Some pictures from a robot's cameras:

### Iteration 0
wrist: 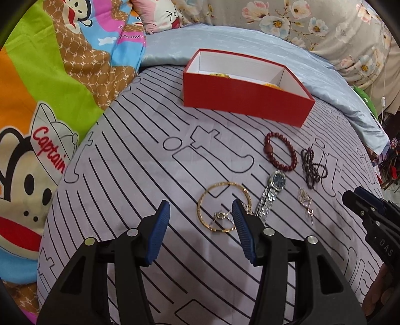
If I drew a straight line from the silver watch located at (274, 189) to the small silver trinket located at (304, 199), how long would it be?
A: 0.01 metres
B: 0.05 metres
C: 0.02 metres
B

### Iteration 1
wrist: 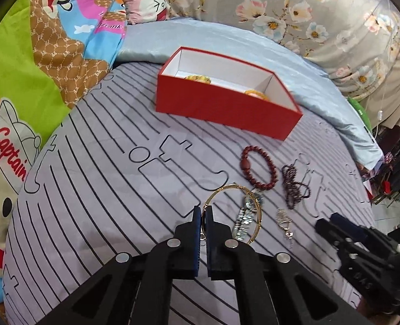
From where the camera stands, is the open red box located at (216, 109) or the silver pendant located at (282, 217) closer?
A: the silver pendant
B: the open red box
A
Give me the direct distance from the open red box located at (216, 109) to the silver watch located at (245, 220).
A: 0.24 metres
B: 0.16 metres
B
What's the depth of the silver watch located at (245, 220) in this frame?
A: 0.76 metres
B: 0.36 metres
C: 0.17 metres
C
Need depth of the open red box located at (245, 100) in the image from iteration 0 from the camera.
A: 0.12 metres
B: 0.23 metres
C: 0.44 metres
B
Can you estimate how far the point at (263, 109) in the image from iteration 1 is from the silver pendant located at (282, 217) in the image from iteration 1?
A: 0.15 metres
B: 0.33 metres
A
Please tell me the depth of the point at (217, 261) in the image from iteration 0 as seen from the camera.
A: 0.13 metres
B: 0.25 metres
A
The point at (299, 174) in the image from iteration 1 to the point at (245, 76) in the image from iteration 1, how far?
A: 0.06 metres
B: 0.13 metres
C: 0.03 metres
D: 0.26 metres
D
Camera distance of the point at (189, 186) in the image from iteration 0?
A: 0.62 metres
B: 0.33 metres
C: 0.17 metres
C
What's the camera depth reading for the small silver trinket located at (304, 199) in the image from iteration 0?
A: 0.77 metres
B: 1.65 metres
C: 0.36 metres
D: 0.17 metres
D
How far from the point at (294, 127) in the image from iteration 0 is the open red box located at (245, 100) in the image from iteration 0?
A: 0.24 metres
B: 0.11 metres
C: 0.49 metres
B
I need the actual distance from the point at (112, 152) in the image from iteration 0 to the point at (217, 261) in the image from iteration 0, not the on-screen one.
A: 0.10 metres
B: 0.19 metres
B
